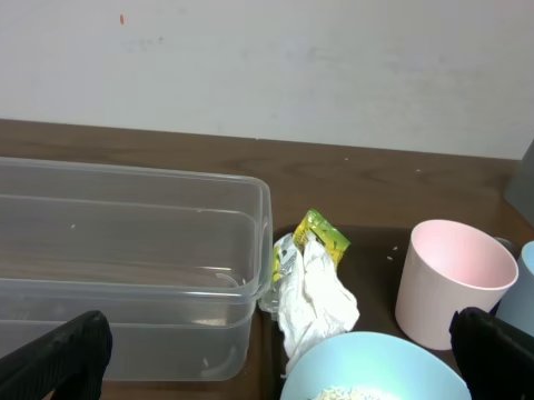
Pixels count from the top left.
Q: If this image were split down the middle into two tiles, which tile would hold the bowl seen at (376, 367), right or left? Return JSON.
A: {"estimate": "right"}
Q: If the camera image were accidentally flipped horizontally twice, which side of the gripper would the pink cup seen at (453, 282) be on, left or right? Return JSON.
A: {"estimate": "right"}
